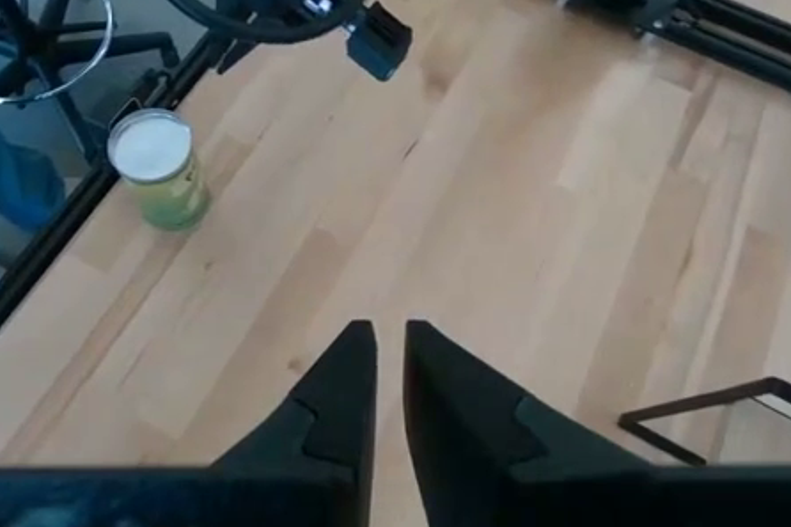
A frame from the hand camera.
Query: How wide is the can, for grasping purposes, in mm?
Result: about 57 millimeters
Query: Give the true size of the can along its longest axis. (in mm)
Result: about 111 millimeters
